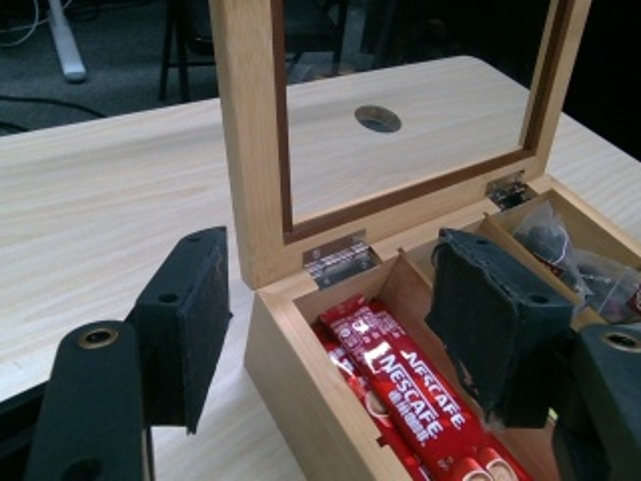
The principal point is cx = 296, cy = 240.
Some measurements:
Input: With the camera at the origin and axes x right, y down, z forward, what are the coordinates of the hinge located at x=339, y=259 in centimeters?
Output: [2.1, 0.9, 21.6]
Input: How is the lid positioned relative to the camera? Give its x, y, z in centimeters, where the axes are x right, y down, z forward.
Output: [1.6, -2.8, 20.9]
